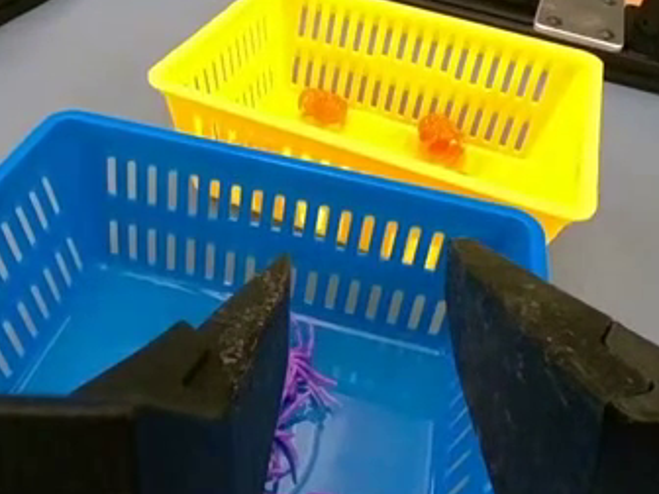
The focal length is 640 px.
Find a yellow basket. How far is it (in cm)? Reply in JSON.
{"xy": [250, 32], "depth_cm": 28.2}
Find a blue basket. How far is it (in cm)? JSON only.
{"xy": [16, 269], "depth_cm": 18.2}
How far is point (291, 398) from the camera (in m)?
0.187
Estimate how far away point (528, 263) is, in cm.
16.9
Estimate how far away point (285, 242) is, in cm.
20.2
